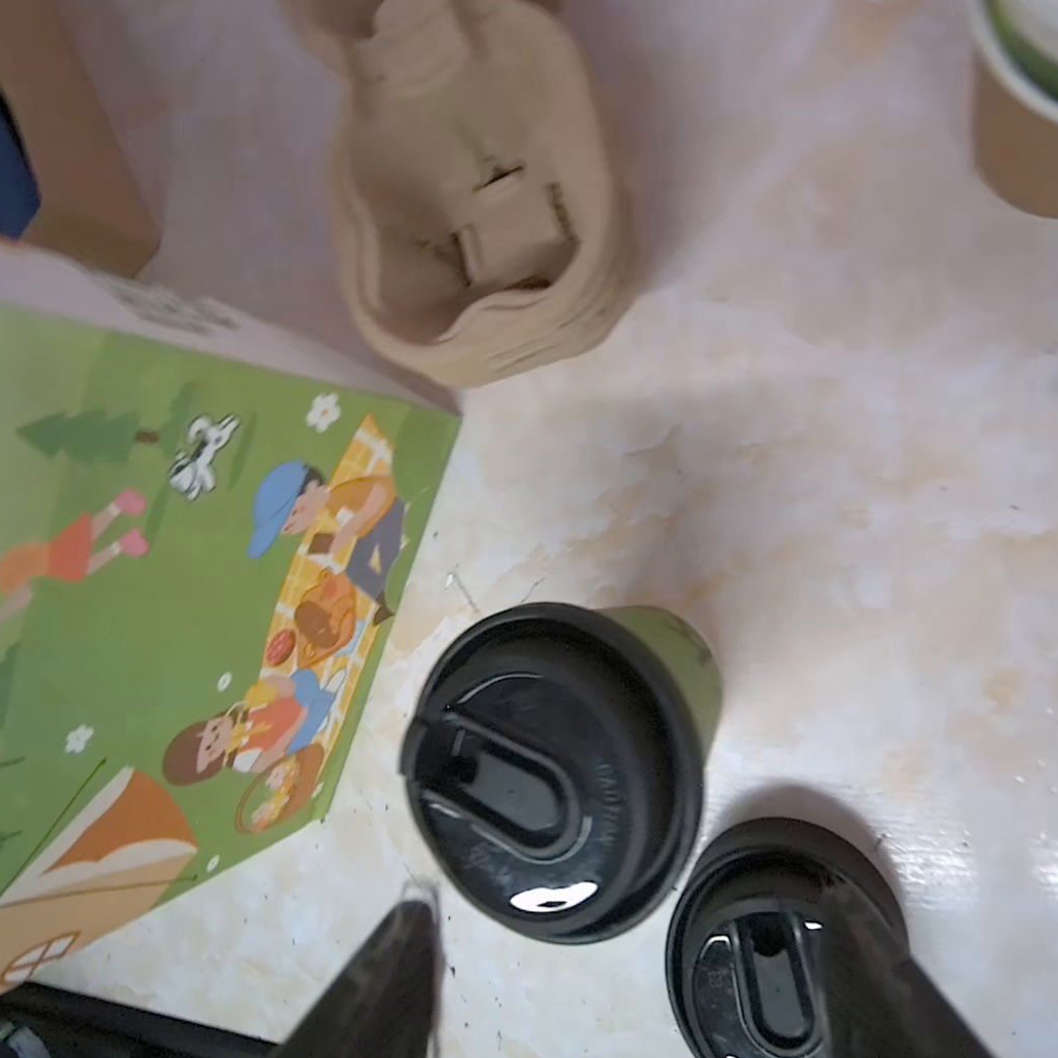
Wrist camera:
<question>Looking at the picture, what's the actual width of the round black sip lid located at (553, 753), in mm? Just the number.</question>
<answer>82</answer>
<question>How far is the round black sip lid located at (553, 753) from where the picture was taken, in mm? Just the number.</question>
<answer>179</answer>
